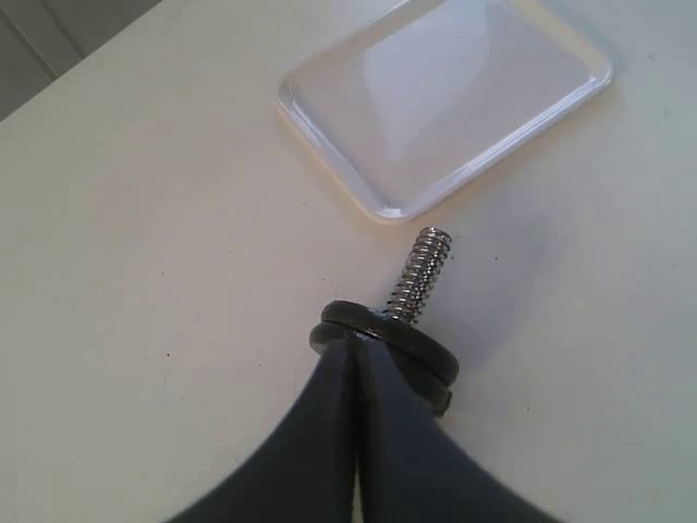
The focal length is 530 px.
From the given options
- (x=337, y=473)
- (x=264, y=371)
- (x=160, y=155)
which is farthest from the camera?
(x=160, y=155)

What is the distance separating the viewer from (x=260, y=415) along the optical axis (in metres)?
0.364

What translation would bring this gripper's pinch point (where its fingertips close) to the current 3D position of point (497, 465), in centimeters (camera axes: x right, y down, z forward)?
(9.1, 10.8, 21.2)

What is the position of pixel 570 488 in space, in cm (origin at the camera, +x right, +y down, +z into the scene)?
(13.3, 14.9, 32.2)

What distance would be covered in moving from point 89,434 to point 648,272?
40.4cm

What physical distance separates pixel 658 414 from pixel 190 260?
343 millimetres

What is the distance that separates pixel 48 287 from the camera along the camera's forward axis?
0.427 meters

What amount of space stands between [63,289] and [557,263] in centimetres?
37.8

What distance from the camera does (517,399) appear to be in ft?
1.147

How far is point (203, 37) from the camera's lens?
0.550 meters

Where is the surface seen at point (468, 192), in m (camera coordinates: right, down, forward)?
(0.099, -0.036, 0.432)

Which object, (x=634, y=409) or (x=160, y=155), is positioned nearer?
(x=634, y=409)

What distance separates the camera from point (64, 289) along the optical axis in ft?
1.392

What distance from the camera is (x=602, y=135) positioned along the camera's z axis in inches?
17.61

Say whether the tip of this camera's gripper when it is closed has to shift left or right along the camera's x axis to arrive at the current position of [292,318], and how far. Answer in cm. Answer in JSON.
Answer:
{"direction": "left", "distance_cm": 4.1}

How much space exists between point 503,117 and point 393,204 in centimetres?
12.7

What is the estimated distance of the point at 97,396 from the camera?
1.249 ft

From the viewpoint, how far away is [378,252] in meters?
0.411

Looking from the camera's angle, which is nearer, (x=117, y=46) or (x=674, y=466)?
(x=674, y=466)

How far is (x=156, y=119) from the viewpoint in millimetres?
501

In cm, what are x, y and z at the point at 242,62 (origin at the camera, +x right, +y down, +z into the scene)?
(-10.2, -17.1, 52.7)

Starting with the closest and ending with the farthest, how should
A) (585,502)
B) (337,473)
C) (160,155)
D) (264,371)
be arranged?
(337,473)
(585,502)
(264,371)
(160,155)

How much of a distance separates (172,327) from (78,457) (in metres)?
0.101

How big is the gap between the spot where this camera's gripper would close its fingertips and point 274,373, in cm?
27.0

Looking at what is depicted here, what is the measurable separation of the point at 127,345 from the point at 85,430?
61mm

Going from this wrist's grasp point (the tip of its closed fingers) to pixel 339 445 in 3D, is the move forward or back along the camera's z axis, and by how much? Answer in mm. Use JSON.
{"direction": "back", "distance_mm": 42}

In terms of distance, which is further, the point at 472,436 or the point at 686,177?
the point at 686,177
